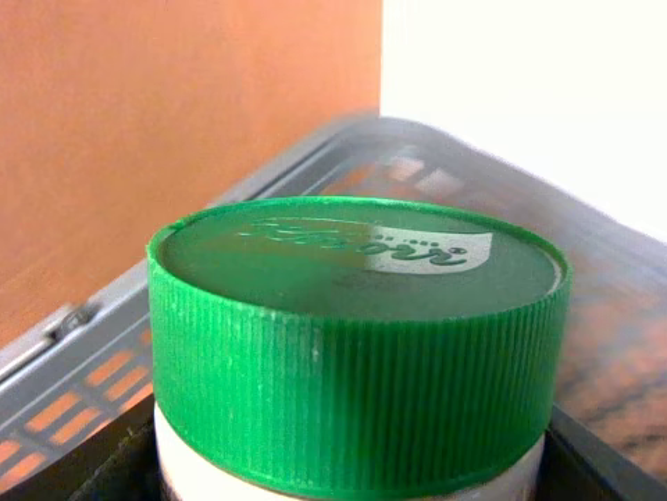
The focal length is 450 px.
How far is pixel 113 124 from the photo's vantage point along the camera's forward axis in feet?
1.088

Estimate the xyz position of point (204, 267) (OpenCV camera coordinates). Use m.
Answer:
(-0.020, 0.003, 0.070)

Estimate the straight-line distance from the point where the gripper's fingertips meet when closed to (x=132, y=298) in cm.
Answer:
21.1

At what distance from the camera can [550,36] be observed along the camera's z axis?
0.974 ft

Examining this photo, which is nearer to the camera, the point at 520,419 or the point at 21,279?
the point at 520,419

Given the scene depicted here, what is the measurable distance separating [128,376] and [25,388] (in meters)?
0.061

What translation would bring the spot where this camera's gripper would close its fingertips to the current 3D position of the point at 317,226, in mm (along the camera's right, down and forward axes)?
(-3, -39, 1)

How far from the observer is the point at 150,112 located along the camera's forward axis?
0.346 m

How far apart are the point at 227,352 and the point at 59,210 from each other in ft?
1.110

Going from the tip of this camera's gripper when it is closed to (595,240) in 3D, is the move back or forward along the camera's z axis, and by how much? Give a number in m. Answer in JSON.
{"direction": "forward", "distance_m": 0.199}

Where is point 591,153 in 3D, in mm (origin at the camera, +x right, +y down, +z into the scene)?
(177, -66, 308)

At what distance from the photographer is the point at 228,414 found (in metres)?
0.063

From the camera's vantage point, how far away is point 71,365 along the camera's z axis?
258 mm

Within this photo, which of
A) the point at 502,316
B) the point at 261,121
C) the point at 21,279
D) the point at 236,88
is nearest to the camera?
the point at 502,316

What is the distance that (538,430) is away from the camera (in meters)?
0.070

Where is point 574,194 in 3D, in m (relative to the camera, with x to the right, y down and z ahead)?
(0.176, -0.041, 0.329)

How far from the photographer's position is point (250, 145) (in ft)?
1.408

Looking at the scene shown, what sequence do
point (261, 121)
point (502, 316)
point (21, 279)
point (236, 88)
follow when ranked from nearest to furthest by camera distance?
1. point (502, 316)
2. point (21, 279)
3. point (236, 88)
4. point (261, 121)

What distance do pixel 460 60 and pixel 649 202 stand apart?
17.3 centimetres

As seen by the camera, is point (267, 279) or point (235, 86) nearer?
point (267, 279)

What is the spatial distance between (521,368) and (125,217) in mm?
374

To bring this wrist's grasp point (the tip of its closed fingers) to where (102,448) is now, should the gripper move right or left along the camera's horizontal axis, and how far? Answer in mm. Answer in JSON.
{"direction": "left", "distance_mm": 34}

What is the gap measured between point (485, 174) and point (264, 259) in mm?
289

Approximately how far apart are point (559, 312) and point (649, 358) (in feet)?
0.874

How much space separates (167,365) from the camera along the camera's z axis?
71mm

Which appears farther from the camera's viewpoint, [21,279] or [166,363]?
[21,279]

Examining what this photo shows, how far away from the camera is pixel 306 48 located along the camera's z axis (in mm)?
393
